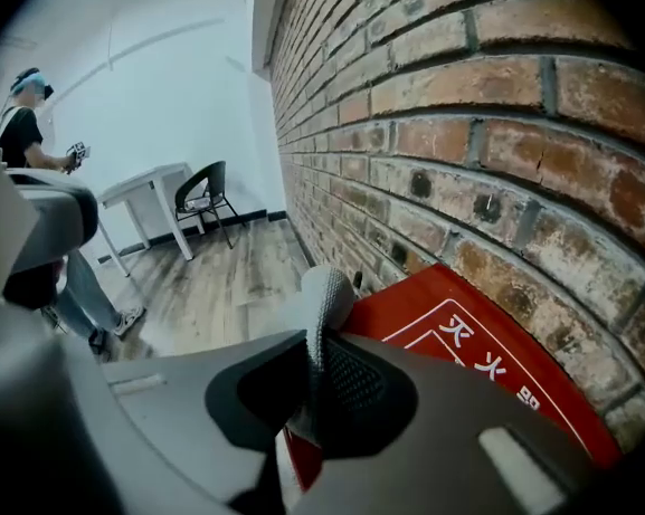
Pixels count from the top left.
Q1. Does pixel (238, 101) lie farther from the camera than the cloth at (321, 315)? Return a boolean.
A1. true

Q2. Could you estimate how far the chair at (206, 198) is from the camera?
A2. The depth is 1155mm.

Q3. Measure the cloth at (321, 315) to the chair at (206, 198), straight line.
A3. That's roughly 1502mm.

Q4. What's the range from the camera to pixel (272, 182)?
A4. The depth is 1494mm.

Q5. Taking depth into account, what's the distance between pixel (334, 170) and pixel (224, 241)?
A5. Around 1357mm, point to point.

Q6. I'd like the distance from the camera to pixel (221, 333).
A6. It's 681mm away.

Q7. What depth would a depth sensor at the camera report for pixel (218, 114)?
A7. I'd estimate 1058mm.

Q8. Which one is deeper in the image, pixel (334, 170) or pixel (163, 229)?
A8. Pixel (163, 229) lies farther out.

